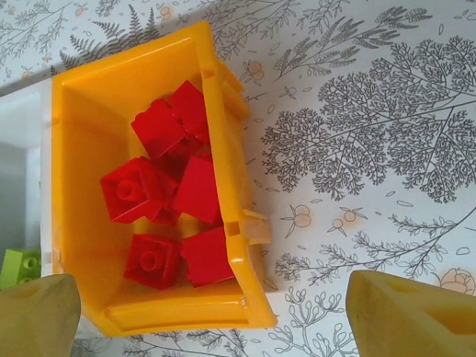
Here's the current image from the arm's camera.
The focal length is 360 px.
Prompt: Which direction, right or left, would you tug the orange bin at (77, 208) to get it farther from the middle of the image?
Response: left

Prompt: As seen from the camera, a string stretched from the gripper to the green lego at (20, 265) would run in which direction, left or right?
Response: left

